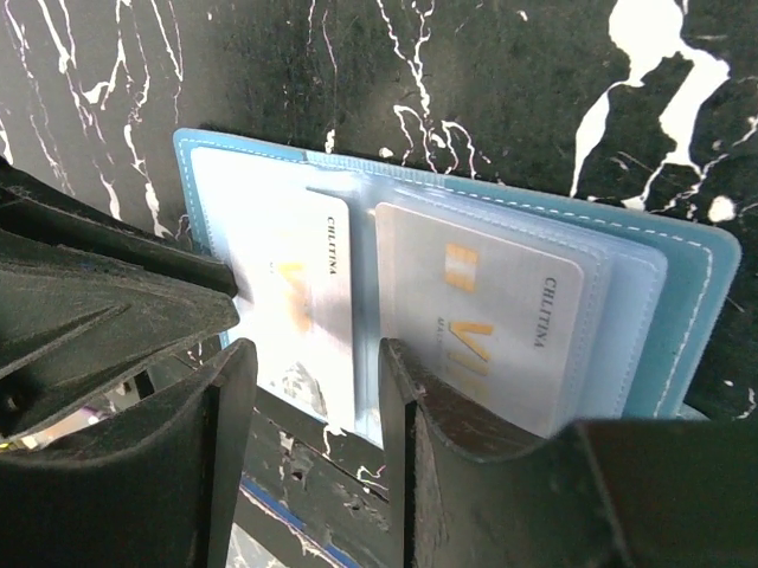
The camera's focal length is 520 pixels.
Would a small rightward shift of the gripper, as seen by the wrist camera, take it toward or away from the pale credit card near [481, 295]?
toward
To push the card holder near [662, 260] off the farther of the photo's left and right edges, which side of it do I poke, right or left?
right
Which way does the card holder near [662, 260] travel if it's shoved outward, away from the photo's middle, left or right?
right
